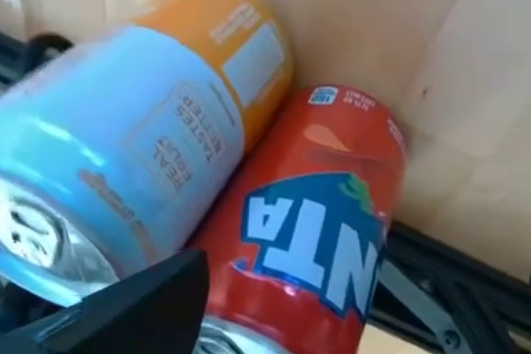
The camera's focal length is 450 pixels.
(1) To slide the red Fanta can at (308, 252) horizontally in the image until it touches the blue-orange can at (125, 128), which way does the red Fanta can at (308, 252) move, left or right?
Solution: left
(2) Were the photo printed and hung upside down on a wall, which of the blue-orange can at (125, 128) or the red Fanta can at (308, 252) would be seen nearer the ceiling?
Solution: the red Fanta can
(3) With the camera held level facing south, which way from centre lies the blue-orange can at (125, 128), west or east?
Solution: east
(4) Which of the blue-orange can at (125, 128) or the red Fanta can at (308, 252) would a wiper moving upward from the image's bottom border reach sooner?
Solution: the red Fanta can
